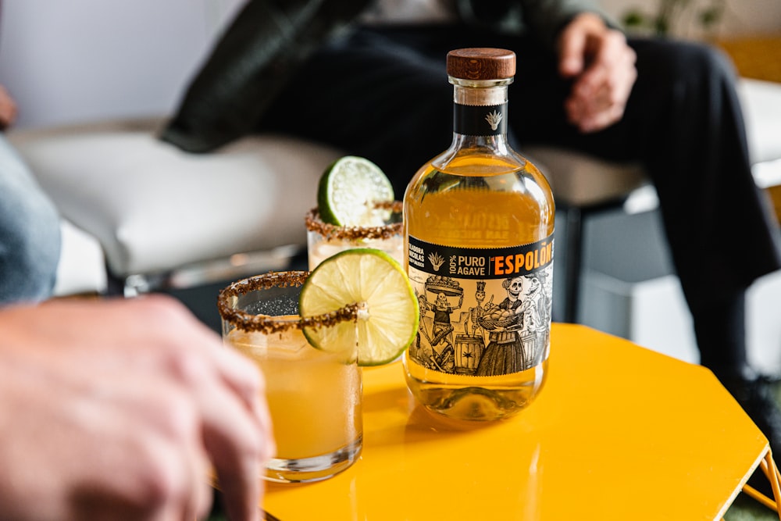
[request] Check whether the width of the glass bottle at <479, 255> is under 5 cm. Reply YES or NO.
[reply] NO.
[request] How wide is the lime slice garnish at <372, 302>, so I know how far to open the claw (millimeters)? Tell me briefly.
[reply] The width of the lime slice garnish at <372, 302> is 64 mm.
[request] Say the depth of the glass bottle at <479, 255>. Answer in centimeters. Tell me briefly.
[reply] The estimated depth of the glass bottle at <479, 255> from the camera is 73.6 cm.
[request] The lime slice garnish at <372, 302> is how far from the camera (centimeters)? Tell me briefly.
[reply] In this image, the depth of the lime slice garnish at <372, 302> is roughly 72.3 cm.
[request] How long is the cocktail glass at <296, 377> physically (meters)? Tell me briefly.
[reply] At its longest, the cocktail glass at <296, 377> measures roughly 0.120 m.
